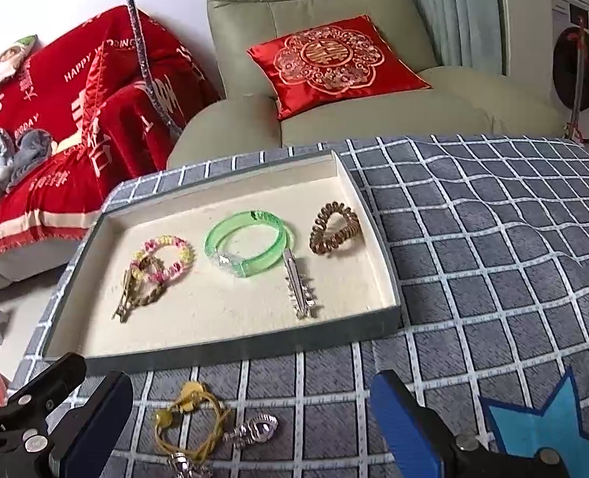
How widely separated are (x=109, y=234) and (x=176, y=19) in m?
1.401

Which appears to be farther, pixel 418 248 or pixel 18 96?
pixel 18 96

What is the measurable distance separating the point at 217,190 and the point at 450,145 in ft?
0.986

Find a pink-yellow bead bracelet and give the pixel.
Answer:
[165,258]

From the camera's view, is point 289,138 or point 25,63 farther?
point 25,63

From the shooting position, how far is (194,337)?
24.0 centimetres

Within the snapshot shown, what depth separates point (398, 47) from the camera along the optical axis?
97.4 centimetres

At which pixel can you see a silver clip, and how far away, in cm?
(300, 290), 24.7 cm

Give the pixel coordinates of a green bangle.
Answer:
(251, 242)

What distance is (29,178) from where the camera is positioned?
38.08 inches

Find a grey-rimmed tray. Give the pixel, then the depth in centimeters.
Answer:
[237, 347], 20.5 centimeters

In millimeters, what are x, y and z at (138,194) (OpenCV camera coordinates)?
(-220, -69, 437)

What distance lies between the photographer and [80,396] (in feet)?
0.696

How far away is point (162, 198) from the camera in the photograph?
14.19 inches

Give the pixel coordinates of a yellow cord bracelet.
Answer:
(189, 425)

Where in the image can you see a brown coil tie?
(334,229)

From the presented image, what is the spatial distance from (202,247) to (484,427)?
284 millimetres

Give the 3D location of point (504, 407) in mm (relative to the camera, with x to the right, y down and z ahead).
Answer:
(140, 99, 160)

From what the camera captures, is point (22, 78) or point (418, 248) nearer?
point (418, 248)

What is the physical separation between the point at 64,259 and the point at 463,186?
1260 millimetres

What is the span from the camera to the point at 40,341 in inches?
10.30

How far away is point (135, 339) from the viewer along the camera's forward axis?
0.247 metres

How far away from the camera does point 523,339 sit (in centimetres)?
19.1
